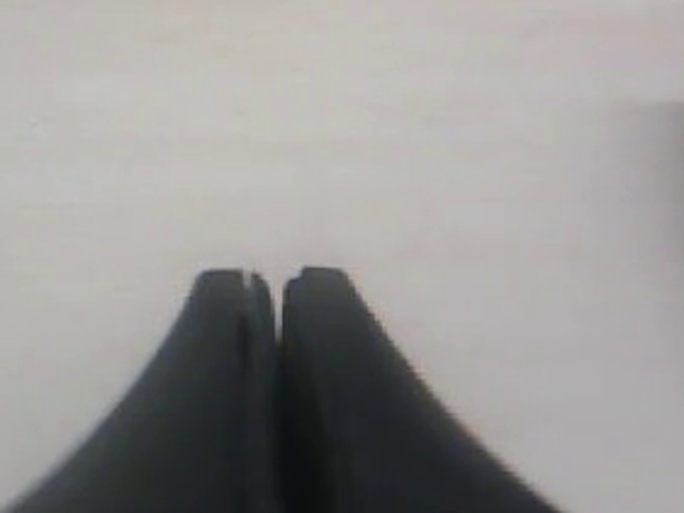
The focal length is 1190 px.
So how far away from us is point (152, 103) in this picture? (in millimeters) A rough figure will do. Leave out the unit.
484

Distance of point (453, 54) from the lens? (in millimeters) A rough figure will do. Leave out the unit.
512

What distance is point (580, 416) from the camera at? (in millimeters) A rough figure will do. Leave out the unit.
359

